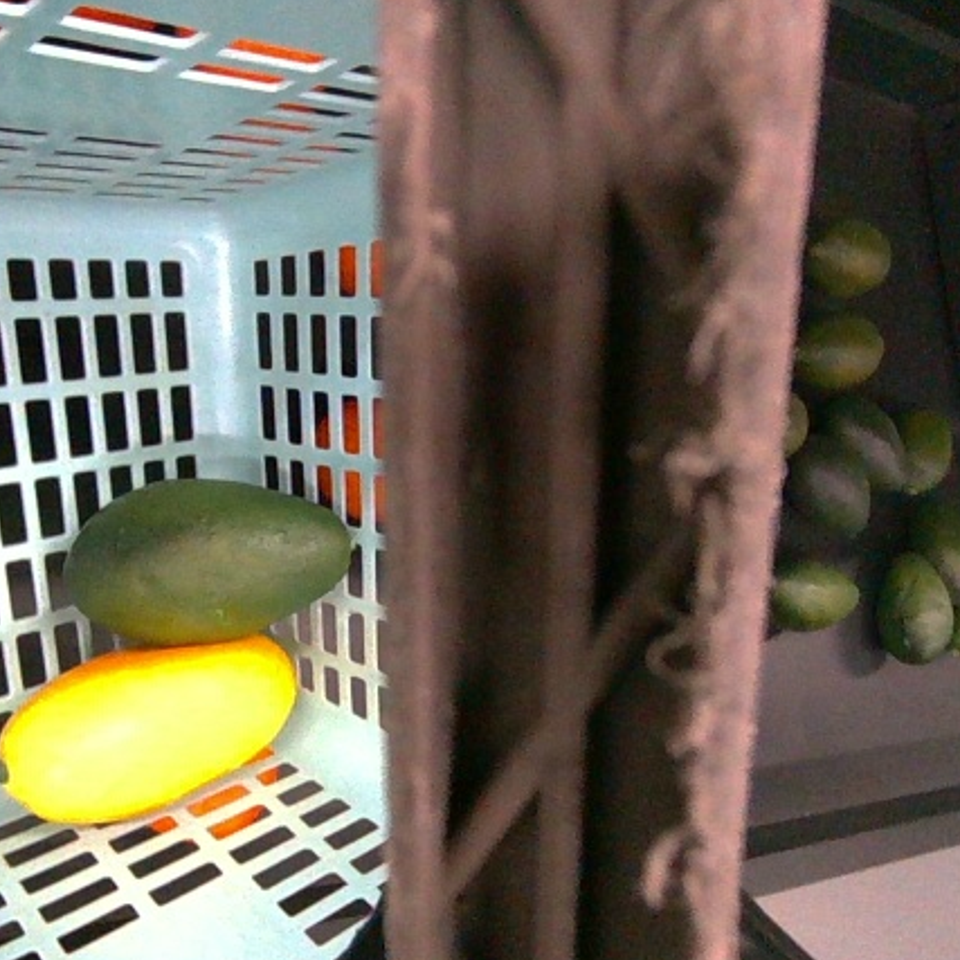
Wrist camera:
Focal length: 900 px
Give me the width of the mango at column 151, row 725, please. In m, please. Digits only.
0.054
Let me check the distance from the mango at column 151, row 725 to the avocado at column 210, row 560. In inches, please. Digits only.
2.2
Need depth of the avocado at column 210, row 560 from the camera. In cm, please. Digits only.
28.1
